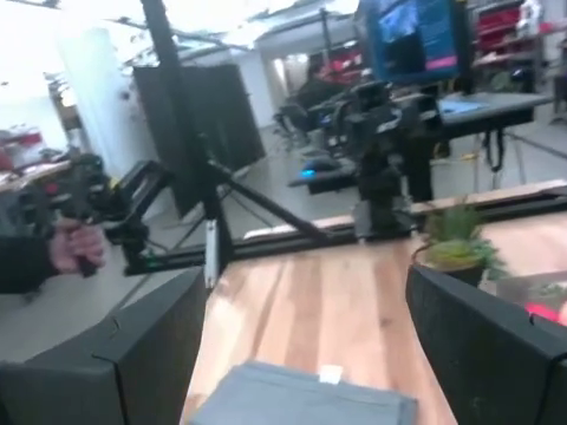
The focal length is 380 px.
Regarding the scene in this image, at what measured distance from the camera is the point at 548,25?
16.175ft

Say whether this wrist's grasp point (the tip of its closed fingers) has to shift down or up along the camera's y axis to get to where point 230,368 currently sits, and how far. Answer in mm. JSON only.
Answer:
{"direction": "down", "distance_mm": 198}

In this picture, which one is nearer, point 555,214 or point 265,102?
point 555,214

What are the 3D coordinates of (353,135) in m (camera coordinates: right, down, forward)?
(0.109, -0.120, 0.600)

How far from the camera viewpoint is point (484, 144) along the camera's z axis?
1.513 metres

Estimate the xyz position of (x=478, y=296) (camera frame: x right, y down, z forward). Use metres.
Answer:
(0.042, 0.018, 0.084)

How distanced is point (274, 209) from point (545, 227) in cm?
51.4

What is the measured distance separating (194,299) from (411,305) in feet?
0.190

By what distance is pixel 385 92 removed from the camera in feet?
2.060

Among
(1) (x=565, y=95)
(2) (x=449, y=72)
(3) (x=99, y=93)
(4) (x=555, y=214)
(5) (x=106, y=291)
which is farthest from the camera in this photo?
(1) (x=565, y=95)

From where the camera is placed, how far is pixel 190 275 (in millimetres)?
97

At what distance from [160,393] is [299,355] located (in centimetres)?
48.9

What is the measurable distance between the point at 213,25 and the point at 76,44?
1.619m

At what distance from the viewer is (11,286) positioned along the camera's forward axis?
605mm

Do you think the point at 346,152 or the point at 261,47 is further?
the point at 261,47

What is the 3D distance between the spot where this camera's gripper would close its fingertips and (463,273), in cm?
50.2

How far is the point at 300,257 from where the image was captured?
0.827m

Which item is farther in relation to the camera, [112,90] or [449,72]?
[112,90]

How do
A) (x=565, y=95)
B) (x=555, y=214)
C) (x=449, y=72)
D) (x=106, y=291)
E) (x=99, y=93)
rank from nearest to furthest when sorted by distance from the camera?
(x=555, y=214) < (x=449, y=72) < (x=106, y=291) < (x=99, y=93) < (x=565, y=95)

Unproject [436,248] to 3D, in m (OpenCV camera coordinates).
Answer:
(0.225, 0.053, 0.571)

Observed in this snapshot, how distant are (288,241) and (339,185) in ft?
1.216

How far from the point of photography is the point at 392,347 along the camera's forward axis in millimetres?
507

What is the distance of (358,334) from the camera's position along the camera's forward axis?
547mm

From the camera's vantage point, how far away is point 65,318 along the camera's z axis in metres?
2.766

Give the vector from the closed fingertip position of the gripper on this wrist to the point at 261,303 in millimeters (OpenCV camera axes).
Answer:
(-46, 145, 578)

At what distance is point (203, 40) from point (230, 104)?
871mm

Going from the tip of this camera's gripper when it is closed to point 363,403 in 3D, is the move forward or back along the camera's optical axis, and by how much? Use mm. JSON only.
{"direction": "forward", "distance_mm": 309}
